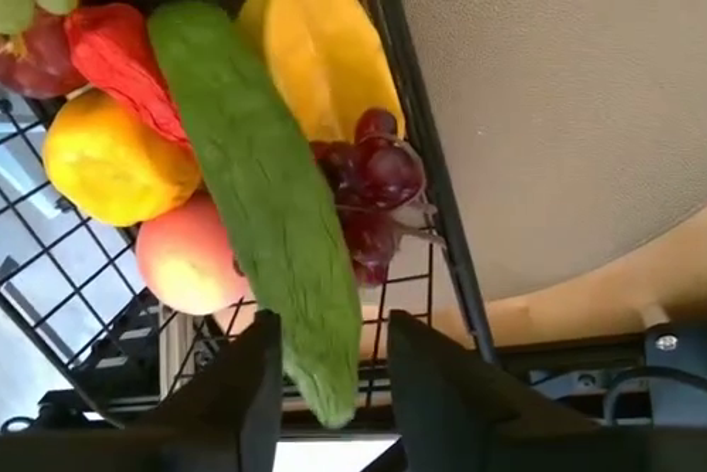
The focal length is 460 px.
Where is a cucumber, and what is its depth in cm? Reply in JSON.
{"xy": [259, 184], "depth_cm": 14.4}
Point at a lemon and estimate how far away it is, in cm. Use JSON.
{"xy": [111, 149], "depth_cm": 19.4}
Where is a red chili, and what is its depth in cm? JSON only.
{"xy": [118, 64], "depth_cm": 16.9}
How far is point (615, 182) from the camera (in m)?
0.23
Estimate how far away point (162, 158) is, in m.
0.20
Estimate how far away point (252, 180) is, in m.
0.14
